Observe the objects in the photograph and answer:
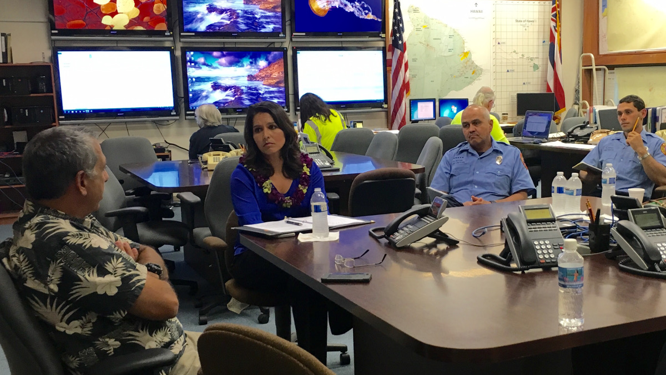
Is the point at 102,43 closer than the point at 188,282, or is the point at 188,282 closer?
the point at 188,282

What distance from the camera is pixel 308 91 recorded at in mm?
8375

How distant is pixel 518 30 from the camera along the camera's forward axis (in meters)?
9.79

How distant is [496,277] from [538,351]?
492 millimetres

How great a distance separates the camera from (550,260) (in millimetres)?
1812

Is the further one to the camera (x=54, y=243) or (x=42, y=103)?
(x=42, y=103)

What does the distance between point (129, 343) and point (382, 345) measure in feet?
2.58

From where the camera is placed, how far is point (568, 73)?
10156mm

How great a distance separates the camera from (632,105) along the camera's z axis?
185 inches

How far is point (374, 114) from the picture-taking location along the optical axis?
8.95m

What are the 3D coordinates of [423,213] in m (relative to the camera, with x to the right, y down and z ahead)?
(0.34, 0.10, 2.28)

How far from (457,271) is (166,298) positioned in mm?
854

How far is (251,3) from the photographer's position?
7.85 meters

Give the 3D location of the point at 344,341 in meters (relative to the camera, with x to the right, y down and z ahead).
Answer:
(0.06, 0.82, 3.21)

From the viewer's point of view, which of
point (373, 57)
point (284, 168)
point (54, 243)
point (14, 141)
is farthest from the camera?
point (373, 57)

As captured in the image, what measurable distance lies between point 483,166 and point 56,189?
2836mm

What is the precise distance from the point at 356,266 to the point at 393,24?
733cm

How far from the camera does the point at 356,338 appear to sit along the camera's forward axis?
2131 millimetres

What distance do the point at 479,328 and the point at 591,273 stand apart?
605mm

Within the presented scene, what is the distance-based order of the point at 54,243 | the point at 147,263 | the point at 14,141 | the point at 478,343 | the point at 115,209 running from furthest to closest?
1. the point at 14,141
2. the point at 115,209
3. the point at 147,263
4. the point at 54,243
5. the point at 478,343

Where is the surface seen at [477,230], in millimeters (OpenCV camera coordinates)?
(564, 167, 2357)

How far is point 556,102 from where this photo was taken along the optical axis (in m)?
9.88

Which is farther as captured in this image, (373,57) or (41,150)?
(373,57)
